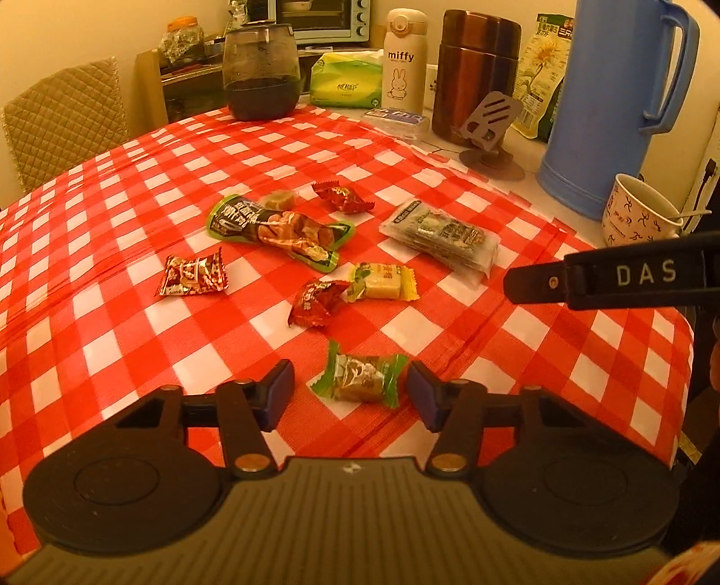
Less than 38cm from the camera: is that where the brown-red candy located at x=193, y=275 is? yes
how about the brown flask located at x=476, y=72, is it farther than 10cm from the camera yes
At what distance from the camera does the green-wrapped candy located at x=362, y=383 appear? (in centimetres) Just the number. 16
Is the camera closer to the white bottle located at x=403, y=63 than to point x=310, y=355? no
